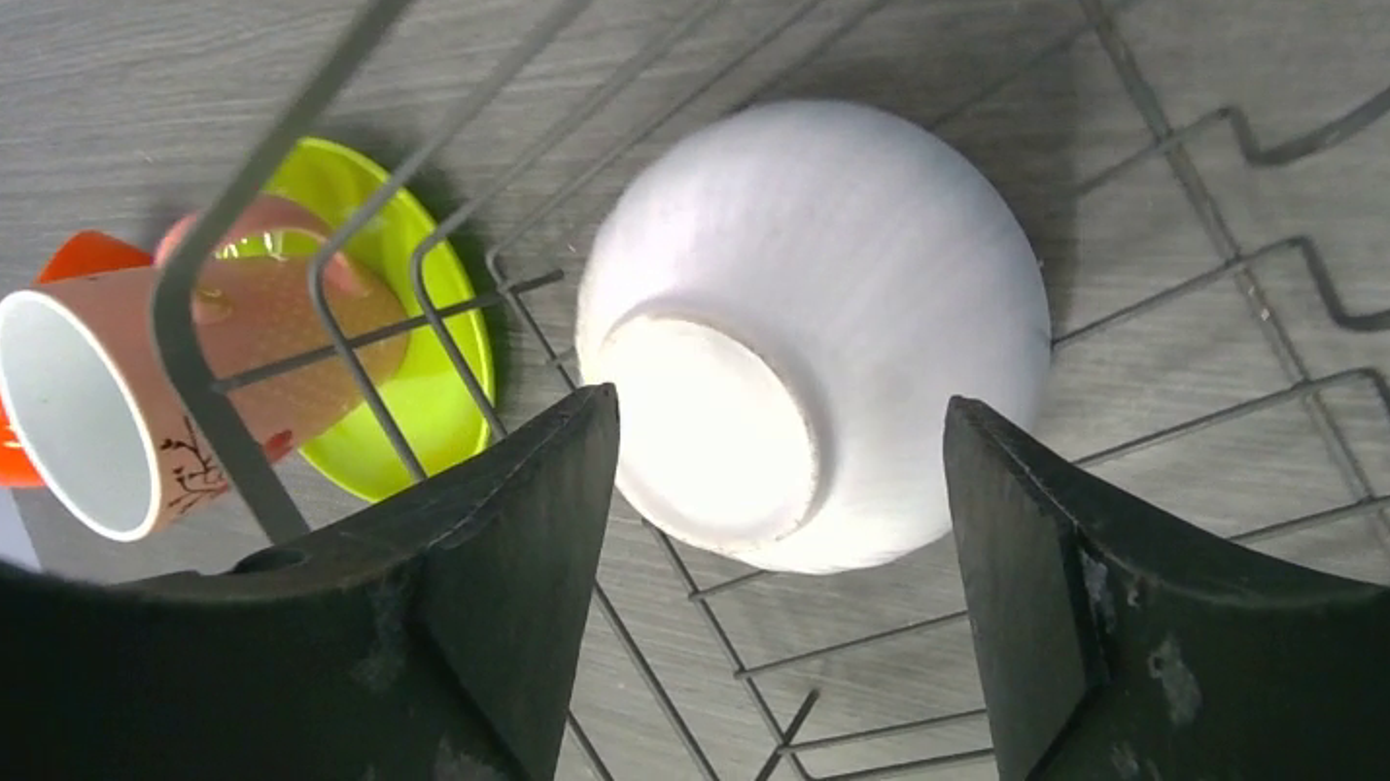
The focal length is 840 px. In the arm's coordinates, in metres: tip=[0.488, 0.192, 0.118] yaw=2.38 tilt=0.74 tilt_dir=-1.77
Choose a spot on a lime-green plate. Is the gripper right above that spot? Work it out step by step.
Lime-green plate: pixel (325, 177)
Where the gripper would land: (780, 408)
Offset right in the picture ≈ -0.227 m
Offset up in the picture ≈ 0.022 m
Picture right, in the arm's axes = (cos(yaw), sin(yaw)) = (cos(2.38), sin(2.38)) = (-0.724, 0.690)
Picture up, in the arm's axes = (-sin(yaw), cos(yaw)) = (-0.690, -0.724)
Move = offset right × picture right + offset up × picture up = -0.227 × (-0.724, 0.690) + 0.022 × (-0.690, -0.724) = (0.149, -0.173) m
Goal = tip + move = (0.488, 0.192) + (0.149, -0.173) = (0.637, 0.019) m
Distance to move = √(0.149² + (-0.173)²) = 0.228 m
Lined up (within 0.02 m)? 0.228 ≥ 0.02, so no
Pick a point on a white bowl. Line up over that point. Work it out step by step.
White bowl: pixel (813, 290)
Where the gripper would land: (780, 408)
Offset right in the picture ≈ 0.001 m
Offset up in the picture ≈ 0.019 m
Picture right, in the arm's axes = (cos(yaw), sin(yaw)) = (cos(2.38), sin(2.38)) = (-0.724, 0.690)
Picture up, in the arm's axes = (-sin(yaw), cos(yaw)) = (-0.690, -0.724)
Move = offset right × picture right + offset up × picture up = 0.001 × (-0.724, 0.690) + 0.019 × (-0.690, -0.724) = (-0.014, -0.013) m
Goal = tip + move = (0.488, 0.192) + (-0.014, -0.013) = (0.474, 0.179) m
Distance to move = √((-0.014)² + (-0.013)²) = 0.019 m
Lined up already (within 0.02 m)? 0.019 < 0.02, so yes
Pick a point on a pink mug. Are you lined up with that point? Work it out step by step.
Pink mug: pixel (119, 451)
Where the gripper would land: (780, 408)
Offset right in the picture ≈ -0.245 m
Offset up in the picture ≈ -0.061 m
Picture right, in the arm's axes = (cos(yaw), sin(yaw)) = (cos(2.38), sin(2.38)) = (-0.724, 0.690)
Picture up, in the arm's axes = (-sin(yaw), cos(yaw)) = (-0.690, -0.724)
Move = offset right × picture right + offset up × picture up = -0.245 × (-0.724, 0.690) + (-0.061) × (-0.690, -0.724) = (0.219, -0.125) m
Goal = tip + move = (0.488, 0.192) + (0.219, -0.125) = (0.707, 0.067) m
Distance to move = √(0.219² + (-0.125)²) = 0.252 m
Lined up (within 0.02 m)? 0.252 ≥ 0.02, so no
